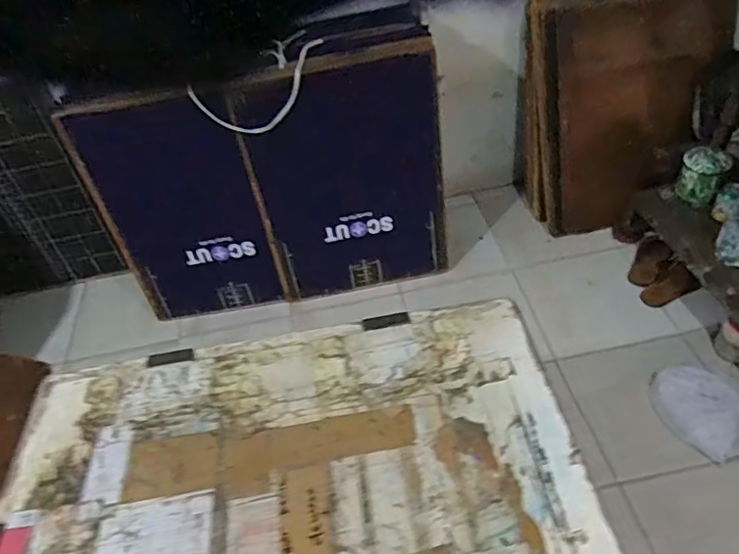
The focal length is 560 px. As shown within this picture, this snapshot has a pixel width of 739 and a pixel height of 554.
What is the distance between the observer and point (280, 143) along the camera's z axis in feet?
5.625

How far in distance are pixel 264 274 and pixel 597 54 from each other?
1.383m

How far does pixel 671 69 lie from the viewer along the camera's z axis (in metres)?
1.937

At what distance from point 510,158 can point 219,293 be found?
52.02 inches

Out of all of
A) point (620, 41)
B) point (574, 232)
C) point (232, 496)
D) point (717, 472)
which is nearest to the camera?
point (232, 496)

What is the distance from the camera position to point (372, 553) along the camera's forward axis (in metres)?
0.679

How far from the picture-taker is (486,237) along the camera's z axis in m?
2.202

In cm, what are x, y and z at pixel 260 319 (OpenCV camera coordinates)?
(-40.6, 15.8, 207.4)

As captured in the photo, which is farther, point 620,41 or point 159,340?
point 159,340

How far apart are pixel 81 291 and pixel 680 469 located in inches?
85.96

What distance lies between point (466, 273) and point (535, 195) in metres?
0.426

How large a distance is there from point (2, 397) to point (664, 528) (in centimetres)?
149.3

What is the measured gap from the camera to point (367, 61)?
5.268ft

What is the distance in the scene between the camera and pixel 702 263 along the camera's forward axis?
66.56 inches

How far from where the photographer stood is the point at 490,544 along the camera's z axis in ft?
2.206

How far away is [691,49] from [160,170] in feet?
6.019

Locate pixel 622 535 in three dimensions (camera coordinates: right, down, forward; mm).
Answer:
(638, 652, 1404)

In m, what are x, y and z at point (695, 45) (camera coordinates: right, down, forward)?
(1.123, -0.799, 1.923)

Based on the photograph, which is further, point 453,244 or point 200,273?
point 453,244

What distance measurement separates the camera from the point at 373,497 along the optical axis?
28.75 inches

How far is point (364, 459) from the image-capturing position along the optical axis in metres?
0.774

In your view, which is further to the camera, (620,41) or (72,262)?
(72,262)

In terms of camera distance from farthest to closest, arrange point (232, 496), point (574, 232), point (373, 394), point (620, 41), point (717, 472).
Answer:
point (574, 232) > point (620, 41) > point (717, 472) > point (373, 394) > point (232, 496)
